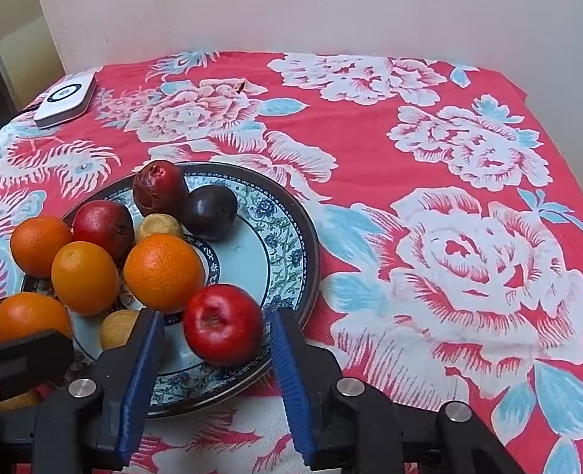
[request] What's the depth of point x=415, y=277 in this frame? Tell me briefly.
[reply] 0.17 m.
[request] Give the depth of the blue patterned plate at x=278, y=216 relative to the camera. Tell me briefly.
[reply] Around 0.18 m.
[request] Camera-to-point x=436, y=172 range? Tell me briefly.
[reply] About 0.22 m from the camera.
